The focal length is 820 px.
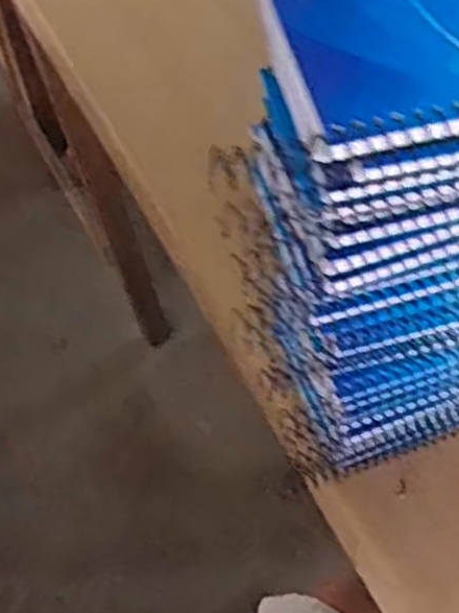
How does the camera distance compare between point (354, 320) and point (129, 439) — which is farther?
point (129, 439)

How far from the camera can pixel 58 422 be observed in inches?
66.69

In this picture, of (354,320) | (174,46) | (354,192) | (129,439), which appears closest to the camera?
(354,192)

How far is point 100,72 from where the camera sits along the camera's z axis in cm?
132.5

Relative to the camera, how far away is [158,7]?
4.098ft

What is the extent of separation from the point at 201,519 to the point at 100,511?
0.189 meters

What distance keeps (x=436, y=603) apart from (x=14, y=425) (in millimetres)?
1311

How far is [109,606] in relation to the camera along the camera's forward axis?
1.462m

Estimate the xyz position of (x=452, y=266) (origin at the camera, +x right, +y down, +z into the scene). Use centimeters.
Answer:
(9.5, -1.7, 34.6)

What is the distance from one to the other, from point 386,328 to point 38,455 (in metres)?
1.351

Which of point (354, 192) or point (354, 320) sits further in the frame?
point (354, 320)

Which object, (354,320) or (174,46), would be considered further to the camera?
(174,46)

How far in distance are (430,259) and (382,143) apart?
102 millimetres

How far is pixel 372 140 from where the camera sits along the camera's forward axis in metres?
0.245

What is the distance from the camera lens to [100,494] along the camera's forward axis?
5.054 feet

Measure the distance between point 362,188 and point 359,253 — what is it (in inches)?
1.74

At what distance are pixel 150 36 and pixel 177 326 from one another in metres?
0.659

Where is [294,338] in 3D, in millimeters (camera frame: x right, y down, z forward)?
(28, 14, 353)

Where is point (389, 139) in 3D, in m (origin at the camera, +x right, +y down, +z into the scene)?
(0.048, -0.050, 0.246)

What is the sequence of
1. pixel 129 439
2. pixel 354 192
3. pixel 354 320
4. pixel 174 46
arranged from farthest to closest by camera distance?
1. pixel 129 439
2. pixel 174 46
3. pixel 354 320
4. pixel 354 192

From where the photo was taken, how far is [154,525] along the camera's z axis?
1.486 meters

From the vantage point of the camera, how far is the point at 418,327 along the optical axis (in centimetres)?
36.7

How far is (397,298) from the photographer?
13.80 inches
